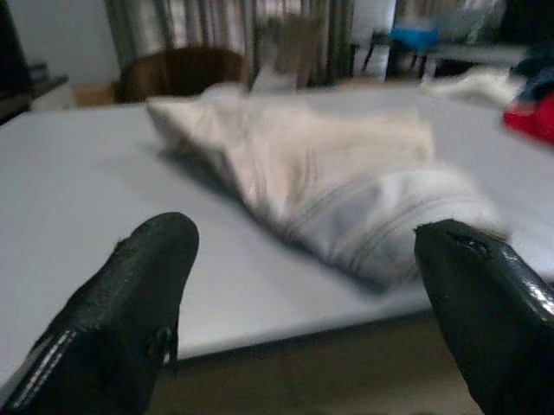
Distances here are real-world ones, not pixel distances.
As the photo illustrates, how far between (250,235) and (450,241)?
0.229m

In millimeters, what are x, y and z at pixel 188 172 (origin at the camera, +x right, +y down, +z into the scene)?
(-113, -41, 428)

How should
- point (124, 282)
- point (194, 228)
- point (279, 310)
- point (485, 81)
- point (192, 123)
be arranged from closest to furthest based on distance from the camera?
point (124, 282) → point (194, 228) → point (279, 310) → point (192, 123) → point (485, 81)

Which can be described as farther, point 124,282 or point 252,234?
point 252,234

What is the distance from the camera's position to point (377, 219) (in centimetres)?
23.5

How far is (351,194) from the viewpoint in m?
0.255

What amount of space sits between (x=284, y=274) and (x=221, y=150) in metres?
0.178

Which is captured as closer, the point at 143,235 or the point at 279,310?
the point at 143,235

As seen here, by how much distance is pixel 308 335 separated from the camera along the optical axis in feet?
0.722

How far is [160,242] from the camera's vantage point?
7.9cm

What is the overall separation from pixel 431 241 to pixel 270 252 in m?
0.198

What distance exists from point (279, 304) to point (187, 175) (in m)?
0.240

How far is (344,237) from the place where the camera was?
0.836 feet

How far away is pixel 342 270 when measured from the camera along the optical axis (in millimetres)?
263

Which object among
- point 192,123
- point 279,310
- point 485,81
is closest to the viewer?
point 279,310

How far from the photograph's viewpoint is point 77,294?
0.209 ft

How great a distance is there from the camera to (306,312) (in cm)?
23.3

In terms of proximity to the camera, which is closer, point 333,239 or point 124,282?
point 124,282

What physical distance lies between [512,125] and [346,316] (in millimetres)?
506

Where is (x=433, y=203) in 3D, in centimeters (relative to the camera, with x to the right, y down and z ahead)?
(9.7, -0.1, 22.0)

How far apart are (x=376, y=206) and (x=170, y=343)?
0.186m

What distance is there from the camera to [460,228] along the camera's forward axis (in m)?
0.085

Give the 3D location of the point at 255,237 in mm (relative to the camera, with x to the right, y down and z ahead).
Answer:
(-21, 27, 298)
